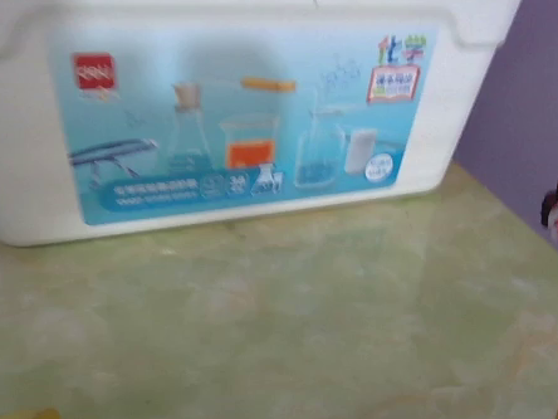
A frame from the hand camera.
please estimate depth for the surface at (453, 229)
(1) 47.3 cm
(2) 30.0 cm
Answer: 2
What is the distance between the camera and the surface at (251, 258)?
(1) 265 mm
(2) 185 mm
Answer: 1
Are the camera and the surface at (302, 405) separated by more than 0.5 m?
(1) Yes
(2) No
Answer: 2
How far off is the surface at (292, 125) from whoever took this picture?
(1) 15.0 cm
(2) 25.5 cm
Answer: 2
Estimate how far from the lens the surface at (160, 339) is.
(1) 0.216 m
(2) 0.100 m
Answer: 1
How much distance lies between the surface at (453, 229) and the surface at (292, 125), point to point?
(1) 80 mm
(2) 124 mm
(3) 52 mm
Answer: 2
